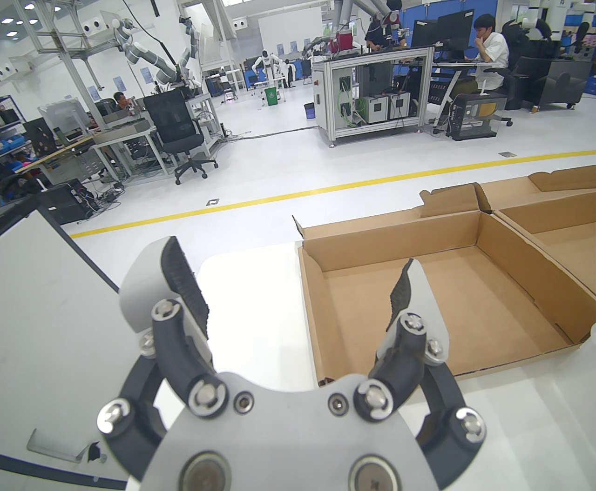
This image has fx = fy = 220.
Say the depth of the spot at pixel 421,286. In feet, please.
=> 0.3
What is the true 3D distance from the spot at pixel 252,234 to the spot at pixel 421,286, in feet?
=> 5.6
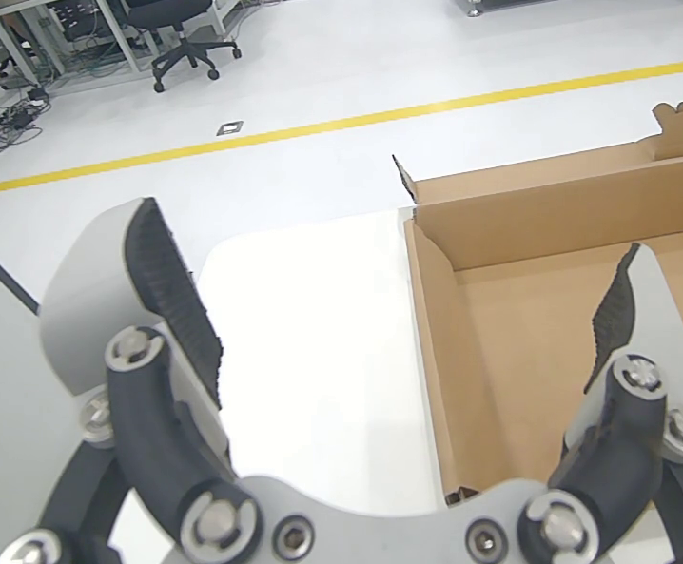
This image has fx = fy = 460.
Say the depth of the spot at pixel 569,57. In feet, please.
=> 6.6
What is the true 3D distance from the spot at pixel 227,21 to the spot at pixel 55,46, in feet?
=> 4.5
